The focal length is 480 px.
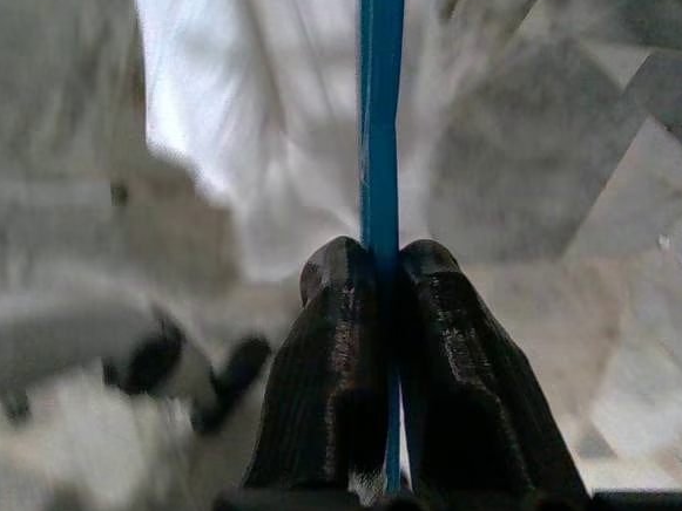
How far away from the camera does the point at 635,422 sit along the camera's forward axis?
0.65m

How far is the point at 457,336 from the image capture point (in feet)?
0.21

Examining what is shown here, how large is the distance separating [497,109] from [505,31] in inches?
7.22

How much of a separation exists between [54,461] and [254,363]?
0.41 m

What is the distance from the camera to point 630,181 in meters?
0.75

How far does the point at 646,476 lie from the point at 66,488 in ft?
2.94

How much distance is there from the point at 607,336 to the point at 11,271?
1116 mm

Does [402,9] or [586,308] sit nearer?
[402,9]

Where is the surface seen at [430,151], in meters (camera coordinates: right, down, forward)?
(0.160, -0.186, 0.856)

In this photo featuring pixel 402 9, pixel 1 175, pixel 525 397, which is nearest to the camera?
pixel 525 397

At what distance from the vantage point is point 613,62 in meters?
0.84

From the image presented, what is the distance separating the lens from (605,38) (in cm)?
86.6

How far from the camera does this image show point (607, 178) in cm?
76.3

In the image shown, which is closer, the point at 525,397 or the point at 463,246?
the point at 525,397

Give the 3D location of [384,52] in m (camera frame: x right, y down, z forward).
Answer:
(0.008, -0.035, 0.083)

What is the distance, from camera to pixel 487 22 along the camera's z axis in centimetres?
93.0

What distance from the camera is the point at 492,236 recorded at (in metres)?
0.77

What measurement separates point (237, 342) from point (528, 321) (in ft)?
1.53

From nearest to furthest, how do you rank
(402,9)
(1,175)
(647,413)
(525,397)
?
1. (525,397)
2. (402,9)
3. (647,413)
4. (1,175)

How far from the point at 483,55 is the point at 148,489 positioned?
0.96m

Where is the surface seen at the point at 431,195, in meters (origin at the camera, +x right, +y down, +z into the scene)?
(0.156, -0.104, 0.824)

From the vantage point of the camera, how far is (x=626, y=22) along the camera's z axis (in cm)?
86.9

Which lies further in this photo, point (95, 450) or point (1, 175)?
point (1, 175)
